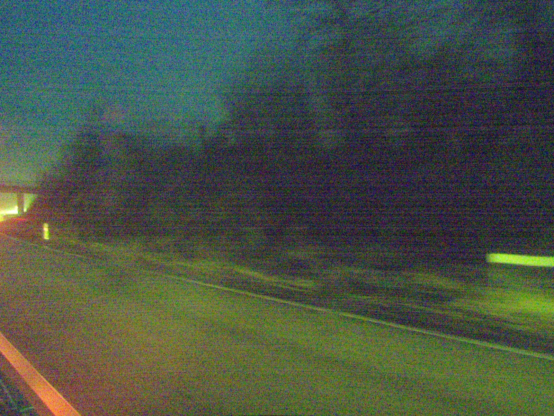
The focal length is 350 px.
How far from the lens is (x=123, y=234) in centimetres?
2140

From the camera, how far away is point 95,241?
20929mm

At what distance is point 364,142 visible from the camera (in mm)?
14692

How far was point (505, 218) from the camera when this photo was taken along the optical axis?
794 cm

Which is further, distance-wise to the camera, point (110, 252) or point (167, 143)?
point (167, 143)

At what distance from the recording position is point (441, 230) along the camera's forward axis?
31.3ft

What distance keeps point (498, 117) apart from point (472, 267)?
5.11 meters

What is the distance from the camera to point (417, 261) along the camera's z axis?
892 centimetres

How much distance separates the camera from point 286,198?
1365 centimetres

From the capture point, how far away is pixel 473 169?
964 centimetres

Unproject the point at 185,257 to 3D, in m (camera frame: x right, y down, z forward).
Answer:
(-3.50, 1.83, 13.22)

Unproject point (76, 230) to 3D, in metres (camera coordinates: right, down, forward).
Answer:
(-15.64, 1.69, 26.79)

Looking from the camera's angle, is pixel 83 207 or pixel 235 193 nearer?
pixel 235 193

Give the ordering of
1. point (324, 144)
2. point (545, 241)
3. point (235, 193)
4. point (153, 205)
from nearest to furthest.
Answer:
point (545, 241), point (235, 193), point (324, 144), point (153, 205)

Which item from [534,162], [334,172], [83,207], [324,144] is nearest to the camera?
[534,162]

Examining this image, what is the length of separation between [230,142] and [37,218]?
119 ft

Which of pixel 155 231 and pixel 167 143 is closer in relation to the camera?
pixel 155 231

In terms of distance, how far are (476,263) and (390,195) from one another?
3.14 meters

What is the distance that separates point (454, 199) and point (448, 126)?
8.94 feet

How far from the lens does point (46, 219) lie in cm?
3723

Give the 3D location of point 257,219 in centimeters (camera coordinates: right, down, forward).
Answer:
(-79, 43, 1360)

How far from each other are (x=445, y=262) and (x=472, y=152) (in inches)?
136

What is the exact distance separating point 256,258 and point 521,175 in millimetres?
8055
